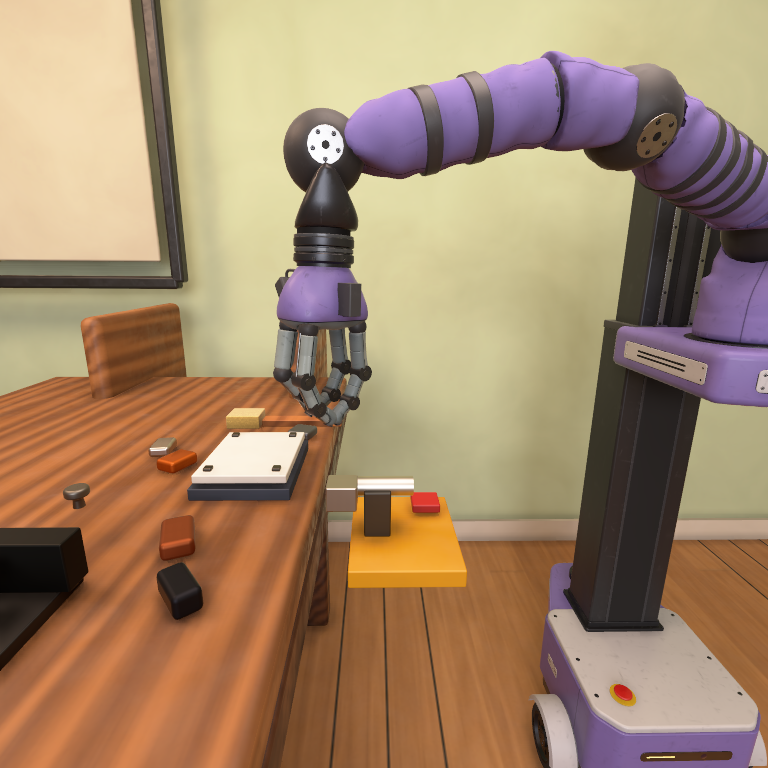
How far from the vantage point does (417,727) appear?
1.08 m

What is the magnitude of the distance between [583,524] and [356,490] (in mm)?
836

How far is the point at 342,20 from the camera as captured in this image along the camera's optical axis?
53.75 inches

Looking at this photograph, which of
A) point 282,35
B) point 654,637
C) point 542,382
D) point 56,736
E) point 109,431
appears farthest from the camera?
point 542,382

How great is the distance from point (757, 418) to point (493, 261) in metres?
1.22

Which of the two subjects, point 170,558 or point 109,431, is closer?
point 170,558

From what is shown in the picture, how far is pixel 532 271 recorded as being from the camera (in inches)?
61.72

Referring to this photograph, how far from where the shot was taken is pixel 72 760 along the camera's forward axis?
291 mm

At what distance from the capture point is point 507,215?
59.79 inches

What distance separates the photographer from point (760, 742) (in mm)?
937

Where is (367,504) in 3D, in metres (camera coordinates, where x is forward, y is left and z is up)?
(0.488, 0.018, -0.132)

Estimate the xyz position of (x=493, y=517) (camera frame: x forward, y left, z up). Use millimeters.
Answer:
(1813, -446, -544)

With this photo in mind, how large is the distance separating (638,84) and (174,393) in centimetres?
109.0

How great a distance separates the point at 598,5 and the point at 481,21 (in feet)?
1.19

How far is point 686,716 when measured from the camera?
0.85m

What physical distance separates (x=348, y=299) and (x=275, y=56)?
1.39 m

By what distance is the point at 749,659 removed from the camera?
1.27 m

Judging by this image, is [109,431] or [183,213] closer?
[109,431]

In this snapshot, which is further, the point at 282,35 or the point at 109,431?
the point at 282,35

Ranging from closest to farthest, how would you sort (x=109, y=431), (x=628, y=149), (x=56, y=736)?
(x=56, y=736), (x=628, y=149), (x=109, y=431)

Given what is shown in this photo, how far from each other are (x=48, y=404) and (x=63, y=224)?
71.0 centimetres

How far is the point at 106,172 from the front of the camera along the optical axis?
137.3 centimetres

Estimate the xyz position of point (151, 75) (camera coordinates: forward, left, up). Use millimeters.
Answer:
(1275, 667, 885)
